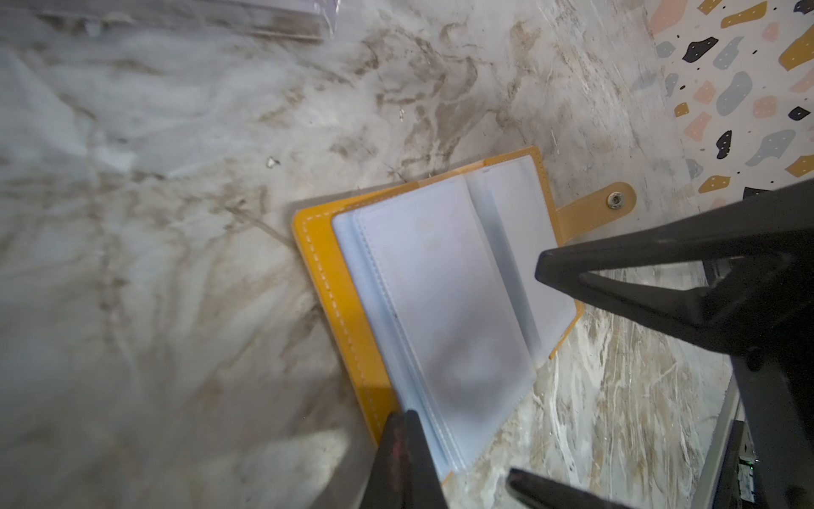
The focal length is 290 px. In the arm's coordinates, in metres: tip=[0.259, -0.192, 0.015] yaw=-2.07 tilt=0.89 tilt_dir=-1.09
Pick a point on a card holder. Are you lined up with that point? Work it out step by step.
Card holder: at (329, 287)
Where the gripper would land if lowered straight down: (386, 429)
Offset right in the picture ≈ -0.026 m
Offset up in the picture ≈ 0.043 m
Picture right, in the arm's axes = (cos(yaw), sin(yaw)) = (cos(-2.07), sin(-2.07)) = (-0.479, -0.878)
Picture up, in the arm's axes = (-sin(yaw), cos(yaw)) = (0.878, -0.479)
Move = offset right * picture right + offset up * picture up = -0.026 * (-0.479, -0.878) + 0.043 * (0.878, -0.479) = (0.050, 0.002) m
Goal = tip + move = (0.259, -0.192) + (0.050, 0.002) = (0.309, -0.190) m
Distance to move = sqrt(0.050^2 + 0.002^2) = 0.050 m
Lined up (within 0.02 m)? 0.050 >= 0.02, so no
